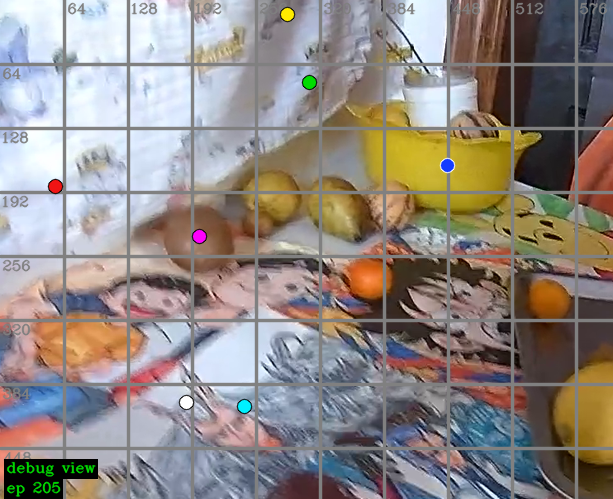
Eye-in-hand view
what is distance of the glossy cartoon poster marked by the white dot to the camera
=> approximately 12.7 inches
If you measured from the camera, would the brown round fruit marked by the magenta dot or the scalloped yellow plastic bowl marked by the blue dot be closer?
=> the brown round fruit
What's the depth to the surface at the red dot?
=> approximately 14.5 inches
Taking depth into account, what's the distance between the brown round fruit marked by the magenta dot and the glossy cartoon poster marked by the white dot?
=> approximately 7.0 inches
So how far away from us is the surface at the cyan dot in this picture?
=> approximately 12.6 inches
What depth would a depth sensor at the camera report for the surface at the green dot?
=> approximately 24.1 inches
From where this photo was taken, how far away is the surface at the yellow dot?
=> approximately 22.8 inches
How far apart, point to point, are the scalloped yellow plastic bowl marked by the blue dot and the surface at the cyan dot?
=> approximately 15.6 inches
